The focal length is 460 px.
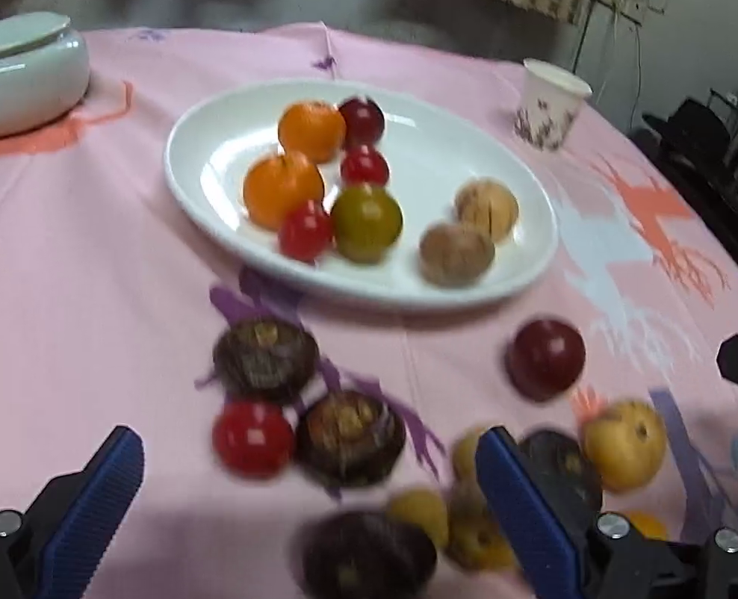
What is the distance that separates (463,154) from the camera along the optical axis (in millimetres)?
353

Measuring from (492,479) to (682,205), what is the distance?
19.42 inches

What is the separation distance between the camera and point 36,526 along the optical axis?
6.0 cm

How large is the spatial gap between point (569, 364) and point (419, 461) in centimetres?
8.7

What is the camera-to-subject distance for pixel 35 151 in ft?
0.86

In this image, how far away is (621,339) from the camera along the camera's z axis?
0.874 ft

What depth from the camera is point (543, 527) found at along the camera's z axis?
0.08 metres

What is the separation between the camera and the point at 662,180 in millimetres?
466

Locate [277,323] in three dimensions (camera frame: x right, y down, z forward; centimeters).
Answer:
(-3.8, 1.0, 18.8)

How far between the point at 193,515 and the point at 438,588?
0.10 metres

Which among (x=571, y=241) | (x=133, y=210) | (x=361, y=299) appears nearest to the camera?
(x=361, y=299)

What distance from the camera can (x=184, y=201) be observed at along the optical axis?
0.21 meters

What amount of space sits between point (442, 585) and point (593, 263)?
25.6cm

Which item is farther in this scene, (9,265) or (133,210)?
(133,210)

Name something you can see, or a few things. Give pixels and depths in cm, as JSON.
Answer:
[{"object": "paper cup", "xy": [555, 103], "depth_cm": 38.0}, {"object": "white plate", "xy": [204, 159], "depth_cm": 27.2}, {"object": "lidded white jar", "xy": [17, 77], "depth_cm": 24.4}, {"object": "green-yellow tomato", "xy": [366, 222], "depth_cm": 22.8}, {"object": "red tomato", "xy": [254, 437], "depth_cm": 14.8}, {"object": "plum", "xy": [545, 357], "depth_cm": 20.4}]

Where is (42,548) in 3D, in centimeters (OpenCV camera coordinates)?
(-5.4, 4.3, 5.5)

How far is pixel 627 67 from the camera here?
3.474 feet

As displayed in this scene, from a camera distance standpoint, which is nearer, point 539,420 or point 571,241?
point 539,420
